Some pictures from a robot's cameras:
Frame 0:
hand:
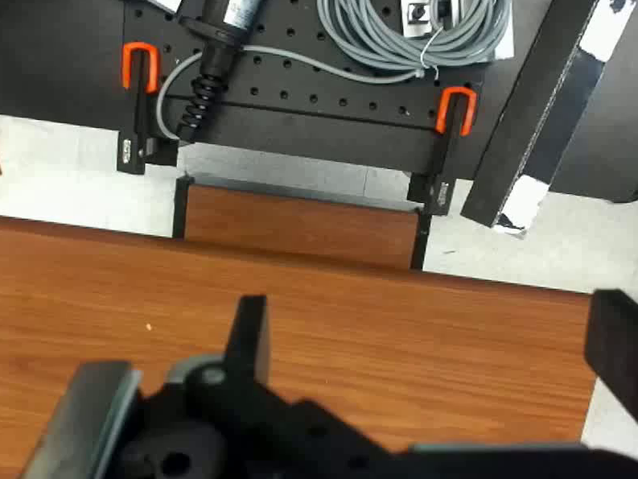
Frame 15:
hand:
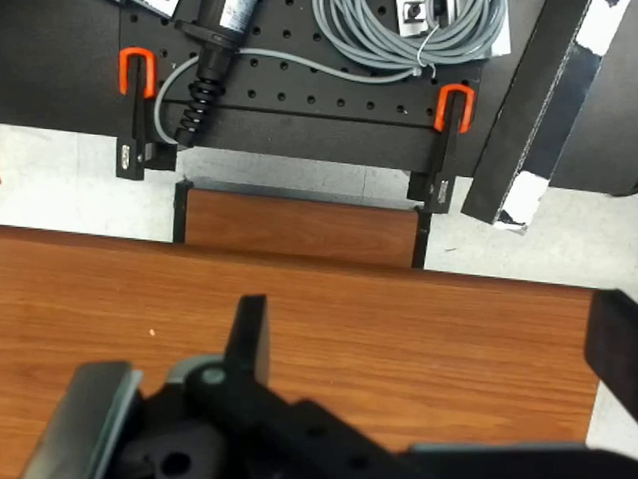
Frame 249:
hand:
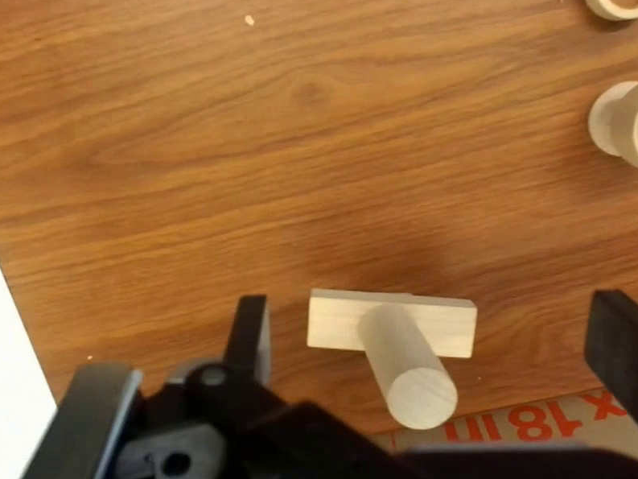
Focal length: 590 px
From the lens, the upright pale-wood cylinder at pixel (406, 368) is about 261 millimeters away.
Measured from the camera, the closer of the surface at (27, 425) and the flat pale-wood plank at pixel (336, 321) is the flat pale-wood plank at pixel (336, 321).
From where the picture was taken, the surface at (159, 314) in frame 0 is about 527 millimeters away.
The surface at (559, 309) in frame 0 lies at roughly 514 millimeters from the camera.
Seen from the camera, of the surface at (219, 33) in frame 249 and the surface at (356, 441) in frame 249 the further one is the surface at (219, 33) in frame 249.
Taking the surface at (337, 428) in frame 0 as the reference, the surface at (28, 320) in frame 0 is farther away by 441 millimeters.
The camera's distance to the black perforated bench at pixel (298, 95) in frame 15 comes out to 510 millimeters.
